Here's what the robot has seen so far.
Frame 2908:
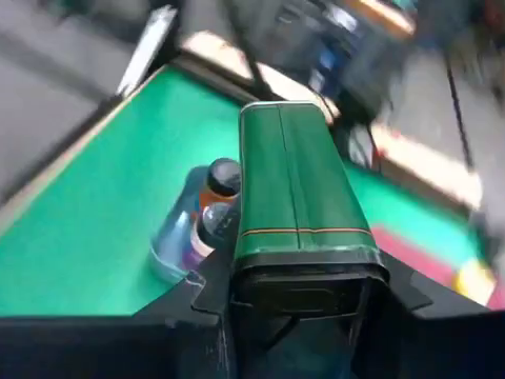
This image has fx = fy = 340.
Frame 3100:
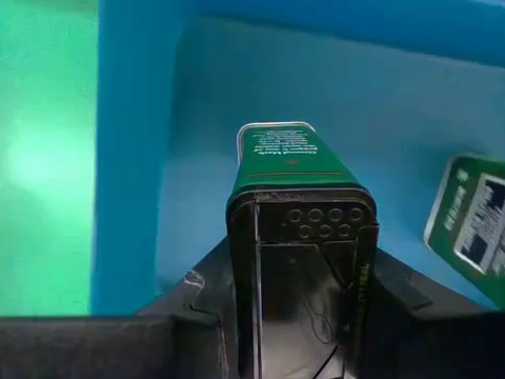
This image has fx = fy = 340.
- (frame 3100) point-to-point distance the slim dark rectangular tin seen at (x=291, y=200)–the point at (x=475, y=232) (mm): 137
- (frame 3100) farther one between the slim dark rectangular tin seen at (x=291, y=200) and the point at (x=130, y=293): point at (x=130, y=293)
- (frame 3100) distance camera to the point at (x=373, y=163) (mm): 199
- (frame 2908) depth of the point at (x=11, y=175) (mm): 456
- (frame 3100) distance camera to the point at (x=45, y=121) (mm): 199
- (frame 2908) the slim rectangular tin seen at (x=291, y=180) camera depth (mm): 90
